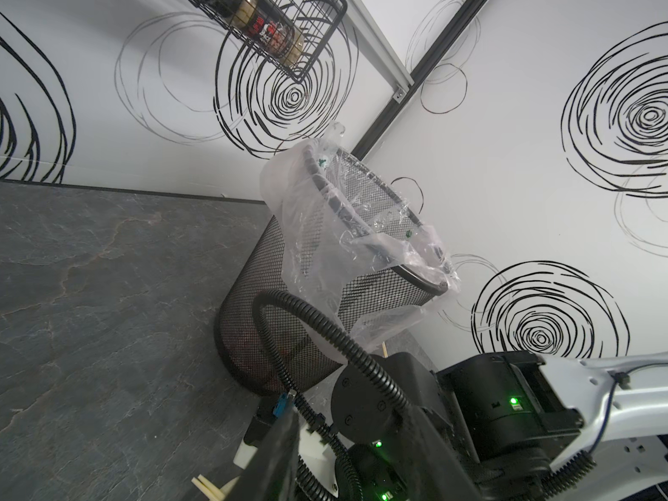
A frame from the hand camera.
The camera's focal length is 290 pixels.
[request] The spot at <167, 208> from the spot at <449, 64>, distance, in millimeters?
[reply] about 734 millimeters
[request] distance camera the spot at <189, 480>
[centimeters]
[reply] about 28.5 centimeters
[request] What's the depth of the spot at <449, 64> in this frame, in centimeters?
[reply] about 72.9 centimeters
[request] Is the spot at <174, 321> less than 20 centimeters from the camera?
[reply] no
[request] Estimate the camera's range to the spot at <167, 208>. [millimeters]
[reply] about 506 millimeters
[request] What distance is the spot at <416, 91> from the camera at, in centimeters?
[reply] about 77.7 centimeters
